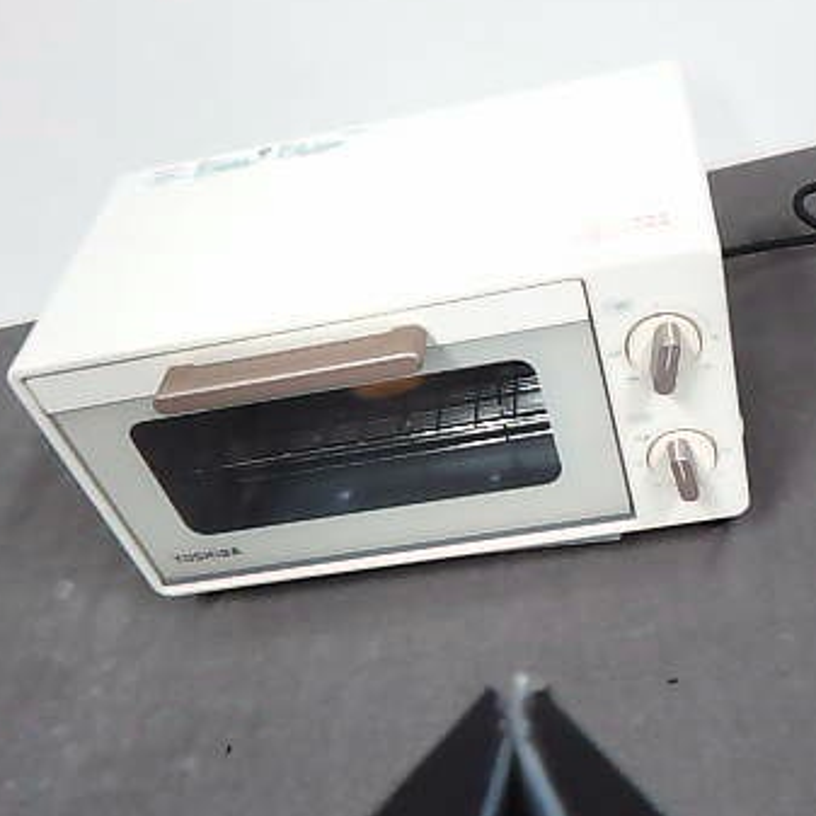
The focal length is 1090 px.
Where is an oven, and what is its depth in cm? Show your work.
Location: (386, 337)
Endpoints: (27, 409), (723, 286)
Size in pixels = sqrt((723 - 27)**2 + (409 - 286)**2) = 707 px
Physical size ~ 35.6 cm
Depth = focal length * physical size / size in pixels = 1090 * 35.6 / 707 = 54.9 cm
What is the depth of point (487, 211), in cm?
55.9
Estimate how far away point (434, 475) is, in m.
0.604
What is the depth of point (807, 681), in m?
0.558
